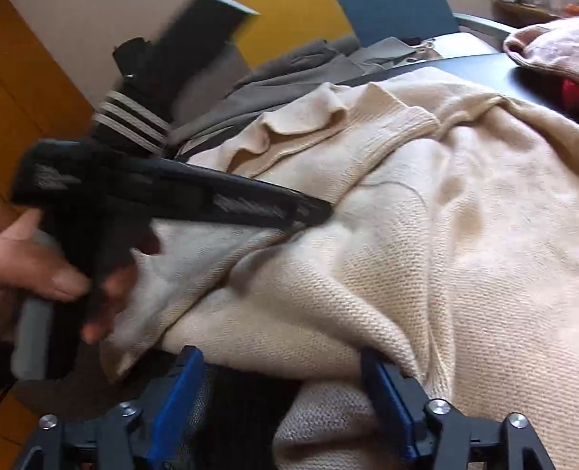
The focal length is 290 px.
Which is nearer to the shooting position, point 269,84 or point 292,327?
point 292,327

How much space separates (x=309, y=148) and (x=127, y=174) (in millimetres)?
195

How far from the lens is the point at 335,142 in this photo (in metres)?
0.247

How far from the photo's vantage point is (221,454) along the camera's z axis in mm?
138

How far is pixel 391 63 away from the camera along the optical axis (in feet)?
2.080

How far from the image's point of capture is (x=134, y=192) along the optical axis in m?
0.098

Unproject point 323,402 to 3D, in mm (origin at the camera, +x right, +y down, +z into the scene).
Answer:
(17, 77, 119)

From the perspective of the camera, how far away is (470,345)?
10.1 centimetres

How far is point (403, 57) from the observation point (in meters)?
0.630

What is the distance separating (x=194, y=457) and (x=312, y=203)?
180 millimetres

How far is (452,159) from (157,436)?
229 mm

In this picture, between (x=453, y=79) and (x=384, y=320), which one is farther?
(x=453, y=79)

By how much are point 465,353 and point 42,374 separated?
8.26 inches

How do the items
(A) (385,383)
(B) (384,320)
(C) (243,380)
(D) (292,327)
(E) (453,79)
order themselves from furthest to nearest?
1. (E) (453,79)
2. (C) (243,380)
3. (D) (292,327)
4. (B) (384,320)
5. (A) (385,383)

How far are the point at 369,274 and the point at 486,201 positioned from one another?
3.65 inches

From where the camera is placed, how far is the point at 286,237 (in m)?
0.184

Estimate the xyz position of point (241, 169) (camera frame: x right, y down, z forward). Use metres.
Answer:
(-0.048, -0.067, 0.290)

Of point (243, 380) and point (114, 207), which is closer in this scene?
point (114, 207)

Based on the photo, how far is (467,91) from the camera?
9.05 inches

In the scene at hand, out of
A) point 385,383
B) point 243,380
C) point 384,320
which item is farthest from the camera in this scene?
point 243,380

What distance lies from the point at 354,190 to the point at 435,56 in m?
0.686

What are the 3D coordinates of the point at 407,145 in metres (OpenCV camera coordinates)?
(0.091, -0.072, 0.207)

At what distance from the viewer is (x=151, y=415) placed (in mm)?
67
